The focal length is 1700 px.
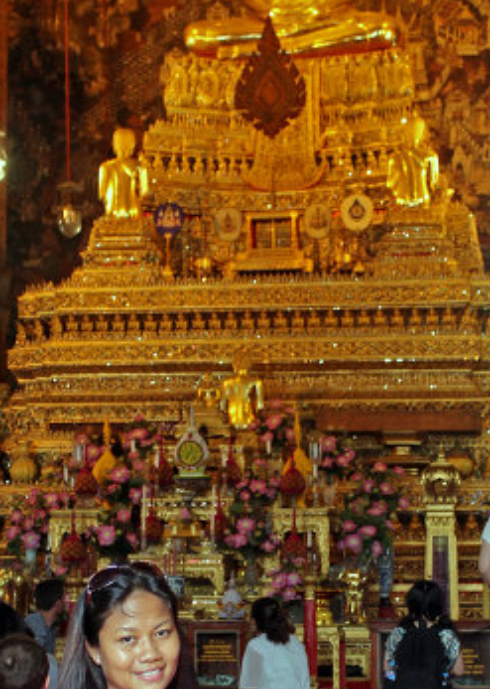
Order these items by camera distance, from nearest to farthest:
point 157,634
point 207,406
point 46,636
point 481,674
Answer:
1. point 157,634
2. point 46,636
3. point 481,674
4. point 207,406

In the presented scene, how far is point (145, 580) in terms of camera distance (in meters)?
2.81

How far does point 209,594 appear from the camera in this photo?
967 cm

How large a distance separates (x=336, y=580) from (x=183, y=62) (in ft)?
28.1

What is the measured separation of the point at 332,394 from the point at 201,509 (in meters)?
3.77

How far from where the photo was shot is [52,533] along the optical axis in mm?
10319

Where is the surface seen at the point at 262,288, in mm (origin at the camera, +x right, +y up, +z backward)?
(152, 467, -14578)

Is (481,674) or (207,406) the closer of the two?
(481,674)

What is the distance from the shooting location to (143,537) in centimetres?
1024

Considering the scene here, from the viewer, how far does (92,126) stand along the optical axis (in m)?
18.7

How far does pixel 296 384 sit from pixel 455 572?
14.3 feet

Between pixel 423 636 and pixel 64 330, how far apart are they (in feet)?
26.8

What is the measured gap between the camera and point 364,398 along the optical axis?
45.5 ft

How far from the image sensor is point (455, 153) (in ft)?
58.9

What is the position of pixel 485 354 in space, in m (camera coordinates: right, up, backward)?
(1.97, -0.08, -13.98)

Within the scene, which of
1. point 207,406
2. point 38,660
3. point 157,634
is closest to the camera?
point 157,634

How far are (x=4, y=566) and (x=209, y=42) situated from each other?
7889 mm

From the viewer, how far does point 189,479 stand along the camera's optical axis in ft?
35.1

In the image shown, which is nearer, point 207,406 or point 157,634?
point 157,634

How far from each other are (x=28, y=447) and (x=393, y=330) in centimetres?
319

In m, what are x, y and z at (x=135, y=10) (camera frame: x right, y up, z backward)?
(-1.18, 3.59, -18.89)

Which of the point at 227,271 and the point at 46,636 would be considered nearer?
the point at 46,636

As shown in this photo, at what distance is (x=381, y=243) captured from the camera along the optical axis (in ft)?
49.5
